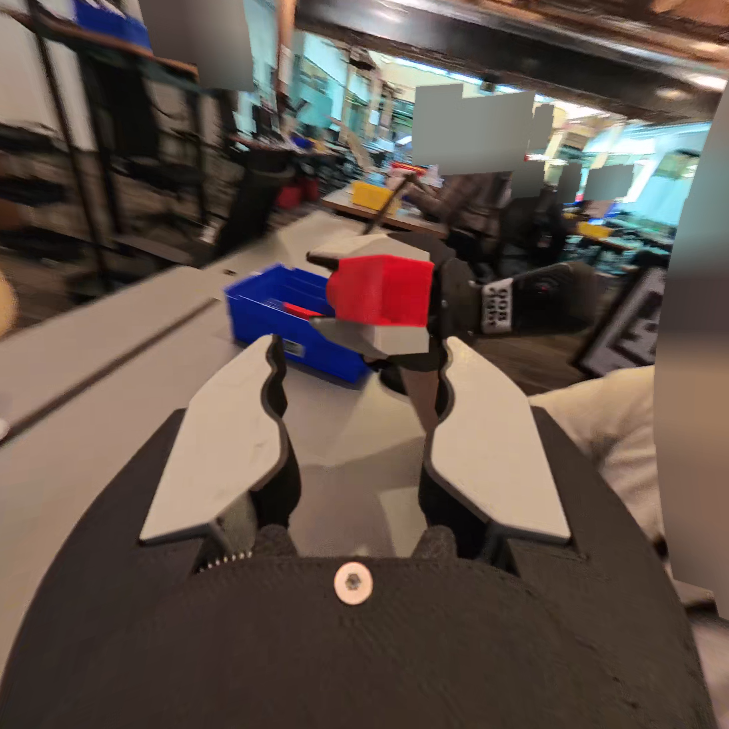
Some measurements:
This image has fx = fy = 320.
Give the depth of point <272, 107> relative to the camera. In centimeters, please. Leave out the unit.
384.8

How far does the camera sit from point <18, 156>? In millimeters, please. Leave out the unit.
2561

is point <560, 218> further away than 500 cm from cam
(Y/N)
N

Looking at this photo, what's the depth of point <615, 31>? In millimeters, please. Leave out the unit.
4125

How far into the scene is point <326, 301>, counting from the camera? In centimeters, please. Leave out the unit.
75.1

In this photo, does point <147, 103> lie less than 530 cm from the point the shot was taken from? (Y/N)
Y

